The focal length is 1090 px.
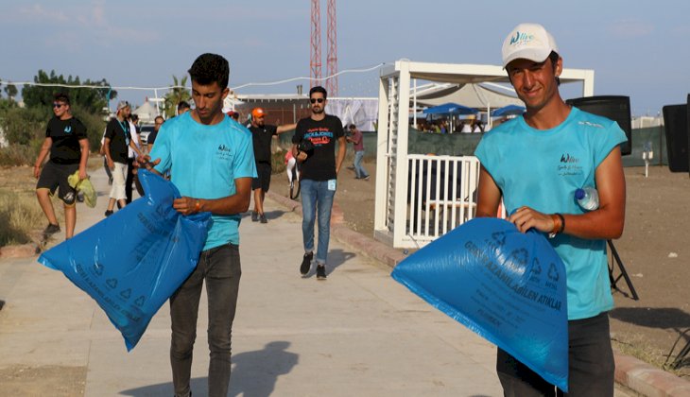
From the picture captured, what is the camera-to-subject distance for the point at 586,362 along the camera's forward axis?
3736 mm

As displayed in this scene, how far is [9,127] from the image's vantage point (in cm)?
5009

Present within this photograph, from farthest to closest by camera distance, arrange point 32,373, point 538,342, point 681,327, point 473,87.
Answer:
point 473,87 > point 681,327 > point 32,373 > point 538,342

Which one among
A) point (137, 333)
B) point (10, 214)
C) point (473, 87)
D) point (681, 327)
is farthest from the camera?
point (473, 87)

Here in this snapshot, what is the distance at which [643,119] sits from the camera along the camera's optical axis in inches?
2095

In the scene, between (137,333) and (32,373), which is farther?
(32,373)

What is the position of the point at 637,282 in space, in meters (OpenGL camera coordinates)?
(3.12, -0.89, -11.59)

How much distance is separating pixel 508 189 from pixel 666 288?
784 cm

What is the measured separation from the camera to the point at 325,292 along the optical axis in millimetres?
10516

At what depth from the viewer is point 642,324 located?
914 centimetres

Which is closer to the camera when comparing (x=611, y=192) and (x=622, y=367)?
(x=611, y=192)

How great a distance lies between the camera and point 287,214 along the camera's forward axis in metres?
19.3

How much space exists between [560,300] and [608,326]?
0.34 meters

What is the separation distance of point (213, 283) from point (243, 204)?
1.35 feet

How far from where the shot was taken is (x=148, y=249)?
489 centimetres

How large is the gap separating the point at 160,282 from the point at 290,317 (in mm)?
4227

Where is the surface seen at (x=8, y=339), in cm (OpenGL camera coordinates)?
(-244, -103, -788)

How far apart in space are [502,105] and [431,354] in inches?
1299

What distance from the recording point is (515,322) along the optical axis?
142 inches

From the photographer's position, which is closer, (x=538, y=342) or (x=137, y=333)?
(x=538, y=342)

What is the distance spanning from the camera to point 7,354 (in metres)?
7.36

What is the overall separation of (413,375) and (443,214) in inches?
270

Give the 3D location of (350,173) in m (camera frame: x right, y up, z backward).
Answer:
(0.16, 0.79, -34.19)
